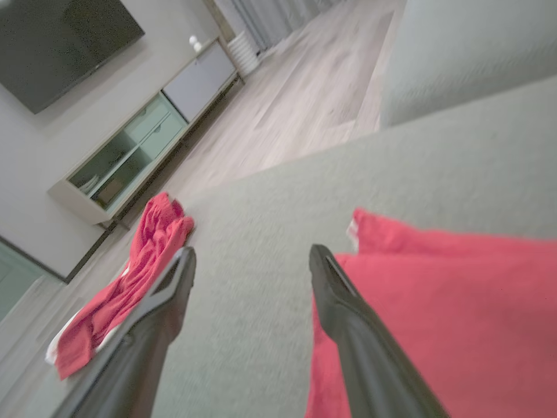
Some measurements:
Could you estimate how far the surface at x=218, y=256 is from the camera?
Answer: 31.6 cm
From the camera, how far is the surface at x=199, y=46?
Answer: 276.0 cm
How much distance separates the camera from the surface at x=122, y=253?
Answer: 161.7 cm
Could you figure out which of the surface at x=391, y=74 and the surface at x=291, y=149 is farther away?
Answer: the surface at x=291, y=149
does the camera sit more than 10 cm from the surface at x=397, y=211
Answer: yep
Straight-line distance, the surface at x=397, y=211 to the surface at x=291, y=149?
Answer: 112.3 cm
